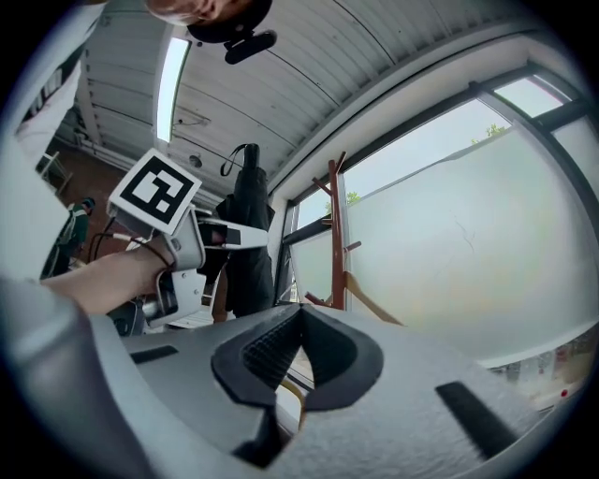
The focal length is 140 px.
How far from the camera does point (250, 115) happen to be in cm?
123.4

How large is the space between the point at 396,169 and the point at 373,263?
30.45 inches

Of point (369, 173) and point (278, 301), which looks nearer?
point (369, 173)

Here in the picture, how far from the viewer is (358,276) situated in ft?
3.196

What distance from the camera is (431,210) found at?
2.187 ft

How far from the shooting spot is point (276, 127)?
1.377m

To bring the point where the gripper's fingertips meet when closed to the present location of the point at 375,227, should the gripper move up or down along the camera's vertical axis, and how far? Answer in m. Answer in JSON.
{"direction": "up", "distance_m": 0.112}

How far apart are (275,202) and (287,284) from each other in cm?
113.2

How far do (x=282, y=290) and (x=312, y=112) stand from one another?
200.2 cm

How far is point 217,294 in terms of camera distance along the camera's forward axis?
6.663ft

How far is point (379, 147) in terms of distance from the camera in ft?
3.654

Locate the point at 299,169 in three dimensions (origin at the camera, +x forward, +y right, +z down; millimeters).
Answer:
(1583, -8, -782)

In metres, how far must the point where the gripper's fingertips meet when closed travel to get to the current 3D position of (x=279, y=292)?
1.597

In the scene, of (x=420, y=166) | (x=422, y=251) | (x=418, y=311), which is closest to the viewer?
(x=418, y=311)

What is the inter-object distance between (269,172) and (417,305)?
224.0 centimetres

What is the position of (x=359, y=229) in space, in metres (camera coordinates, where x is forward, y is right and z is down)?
(1.093, 0.479, -0.050)

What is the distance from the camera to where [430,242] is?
643 mm

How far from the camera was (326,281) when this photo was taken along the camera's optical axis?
51.05 inches

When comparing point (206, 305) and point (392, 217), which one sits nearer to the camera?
point (392, 217)

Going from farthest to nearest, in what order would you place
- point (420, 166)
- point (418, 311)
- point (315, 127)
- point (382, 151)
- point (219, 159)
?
point (219, 159)
point (315, 127)
point (382, 151)
point (420, 166)
point (418, 311)

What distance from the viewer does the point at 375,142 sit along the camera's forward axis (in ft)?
3.702

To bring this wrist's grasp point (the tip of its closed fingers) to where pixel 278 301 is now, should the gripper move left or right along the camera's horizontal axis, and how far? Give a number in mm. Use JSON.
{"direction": "left", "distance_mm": 244}

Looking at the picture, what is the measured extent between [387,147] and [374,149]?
12.7 cm

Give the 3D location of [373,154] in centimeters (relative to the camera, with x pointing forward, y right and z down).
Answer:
(119.2, 72.2, -79.9)

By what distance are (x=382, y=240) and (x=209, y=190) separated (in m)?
2.927

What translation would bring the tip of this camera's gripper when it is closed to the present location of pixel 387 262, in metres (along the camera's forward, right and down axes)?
(0.722, 0.576, 0.121)

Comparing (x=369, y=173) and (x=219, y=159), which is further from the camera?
(x=219, y=159)
